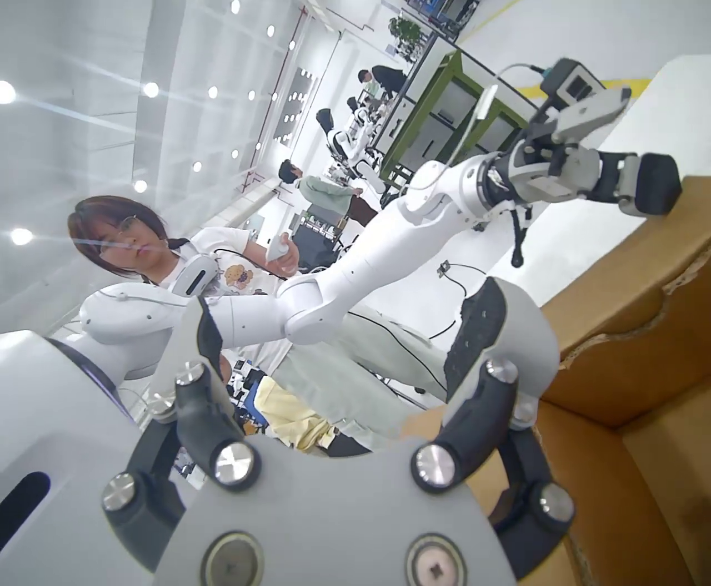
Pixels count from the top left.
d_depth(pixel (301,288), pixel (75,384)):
19 cm
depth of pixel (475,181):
29 cm
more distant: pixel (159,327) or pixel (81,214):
Pixel (81,214)
